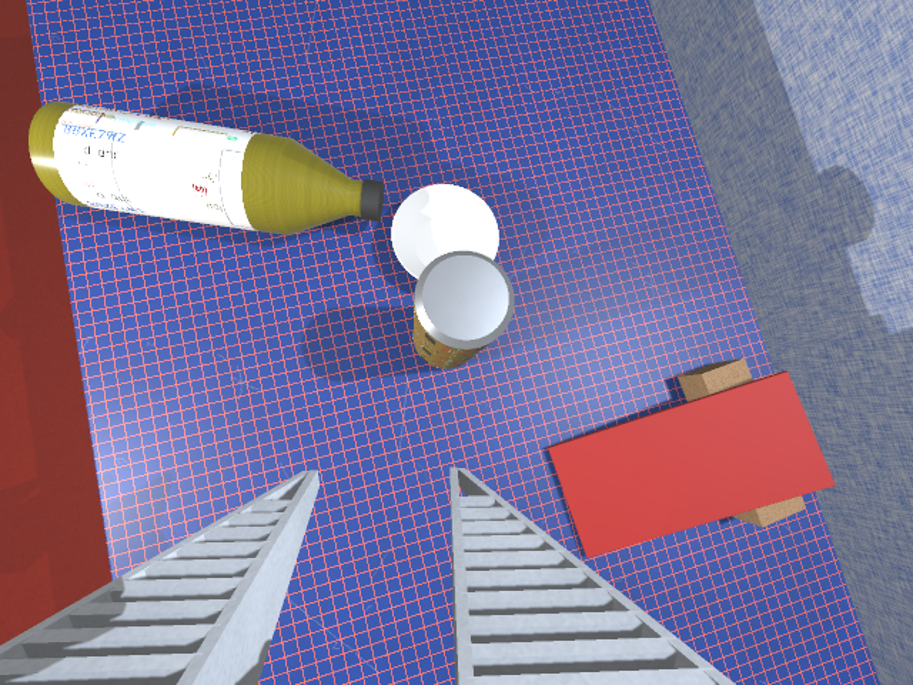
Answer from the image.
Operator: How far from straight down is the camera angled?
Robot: approximately 10°
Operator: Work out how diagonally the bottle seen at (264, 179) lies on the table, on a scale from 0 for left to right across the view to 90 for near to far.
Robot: approximately 6°
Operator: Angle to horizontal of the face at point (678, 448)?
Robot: approximately 13°
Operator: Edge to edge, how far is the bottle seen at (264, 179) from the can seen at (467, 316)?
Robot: approximately 0.07 metres
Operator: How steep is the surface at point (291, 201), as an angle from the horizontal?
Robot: approximately 49°
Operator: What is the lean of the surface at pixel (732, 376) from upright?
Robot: approximately 90°
